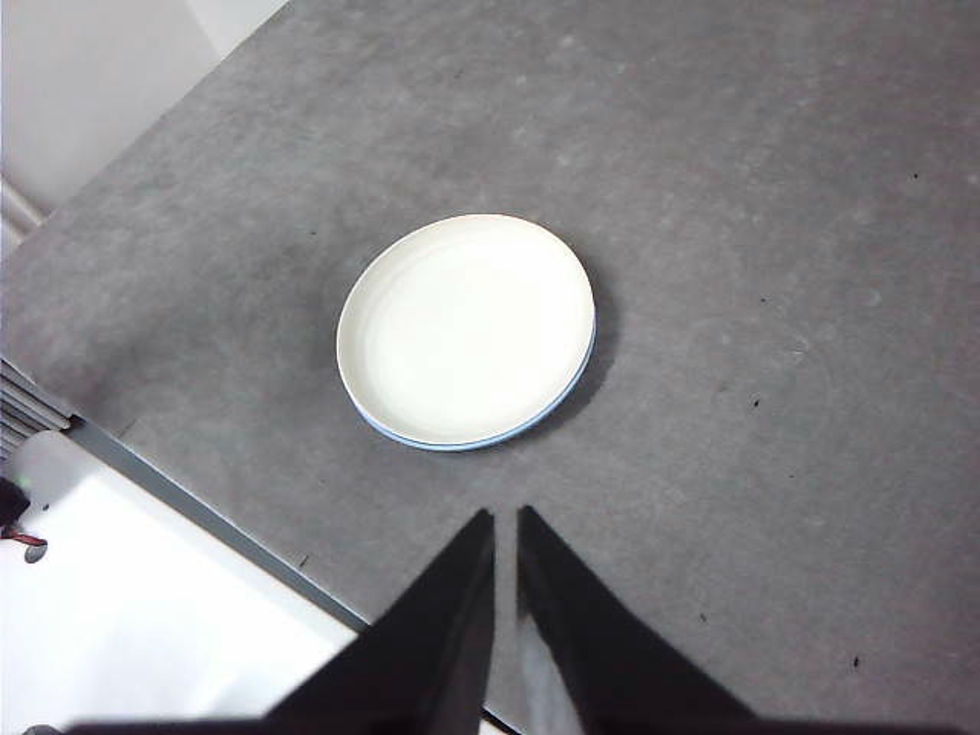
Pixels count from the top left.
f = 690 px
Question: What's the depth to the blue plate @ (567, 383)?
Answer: Approximately 18.9 inches.

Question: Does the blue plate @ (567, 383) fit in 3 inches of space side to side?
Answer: No

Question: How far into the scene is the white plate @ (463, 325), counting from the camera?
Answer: Its depth is about 21.6 inches.

